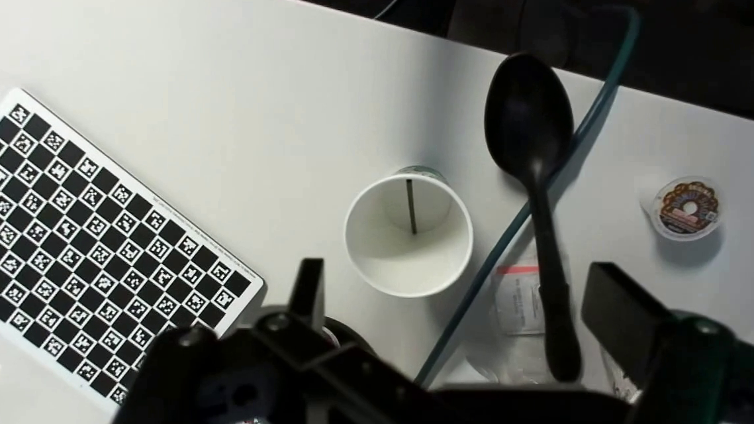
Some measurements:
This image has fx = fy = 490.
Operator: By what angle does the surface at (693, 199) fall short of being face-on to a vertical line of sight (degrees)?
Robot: About 2°
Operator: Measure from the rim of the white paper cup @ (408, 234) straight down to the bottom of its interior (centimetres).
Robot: About 10.3 centimetres
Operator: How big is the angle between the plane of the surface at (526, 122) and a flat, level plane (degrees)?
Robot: About 14°
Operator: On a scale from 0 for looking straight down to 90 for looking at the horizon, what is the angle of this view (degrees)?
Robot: About 18°
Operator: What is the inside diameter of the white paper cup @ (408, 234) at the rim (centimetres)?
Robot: About 8.0 centimetres
